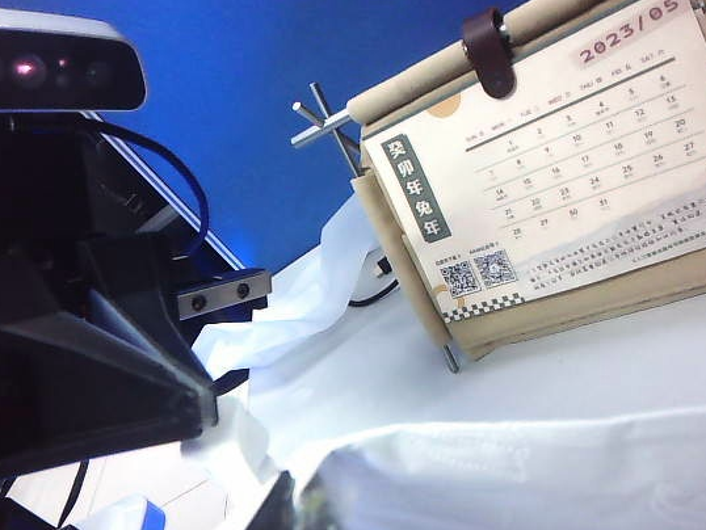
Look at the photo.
Operator: Estimate the distance from the camera to the spot at (470, 230). No need to be exact. Write numbers in words.
Robot: Thirty-one centimetres.
Operator: Estimate the distance from the camera to the spot at (211, 181). No need to be exact. Write numbers in words.
Robot: Fifty-three centimetres.
Operator: Estimate the distance from the camera to the spot at (265, 234). No need to be exact. Write numbers in words.
Robot: Fifty-six centimetres.
Operator: Estimate the distance from the camera to the spot at (616, 243). No need to be exact. Write numbers in words.
Robot: Twenty-eight centimetres.
Operator: Estimate the distance from the camera to the spot at (164, 242). No need to be exact. Write numbers in words.
Robot: Twenty-one centimetres.
Operator: Estimate the distance from the camera to the spot at (289, 209). No need to be exact. Write numbers in words.
Robot: Fifty-four centimetres.
Operator: Let me know the depth of the spot at (591, 83). No need to be exact. Write numbers in words.
Robot: Twenty-six centimetres.
Operator: Straight-line distance, the spot at (211, 181) to the spot at (164, 242)? No need to be exact. Write numbers in words.
Robot: Thirty-three centimetres.
